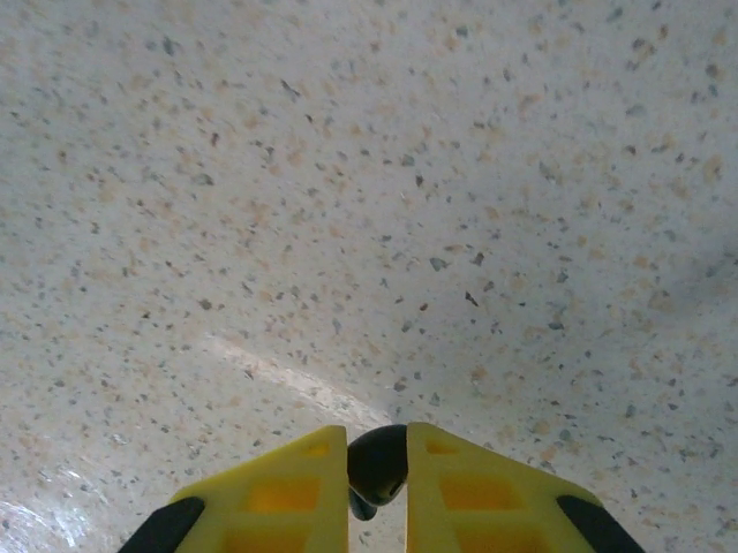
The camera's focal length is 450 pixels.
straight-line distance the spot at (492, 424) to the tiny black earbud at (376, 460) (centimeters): 3.9
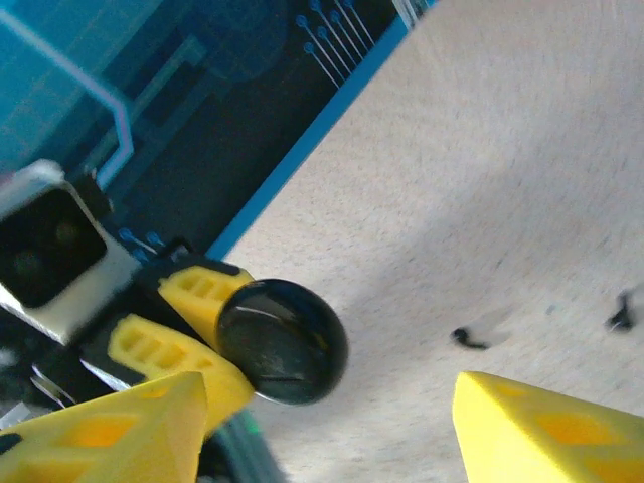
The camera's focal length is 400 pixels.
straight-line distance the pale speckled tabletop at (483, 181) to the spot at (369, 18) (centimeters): 47.7
